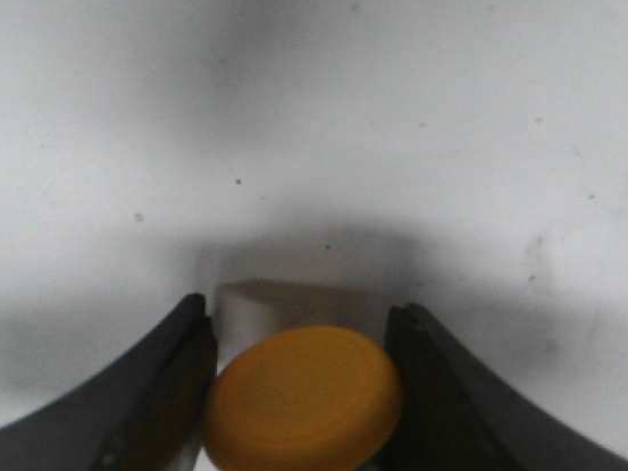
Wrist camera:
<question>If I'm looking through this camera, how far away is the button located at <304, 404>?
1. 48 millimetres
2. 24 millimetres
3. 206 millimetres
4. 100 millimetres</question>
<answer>4</answer>
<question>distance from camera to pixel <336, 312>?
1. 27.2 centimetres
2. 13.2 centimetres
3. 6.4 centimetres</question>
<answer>2</answer>
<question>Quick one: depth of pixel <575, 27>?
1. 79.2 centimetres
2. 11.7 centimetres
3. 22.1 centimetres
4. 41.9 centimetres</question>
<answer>2</answer>
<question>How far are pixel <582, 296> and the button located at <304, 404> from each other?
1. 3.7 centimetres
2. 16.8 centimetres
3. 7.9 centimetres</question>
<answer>3</answer>
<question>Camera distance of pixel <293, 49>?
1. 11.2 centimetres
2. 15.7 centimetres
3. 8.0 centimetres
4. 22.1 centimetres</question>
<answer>1</answer>
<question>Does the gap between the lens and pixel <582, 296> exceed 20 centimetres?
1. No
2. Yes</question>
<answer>1</answer>
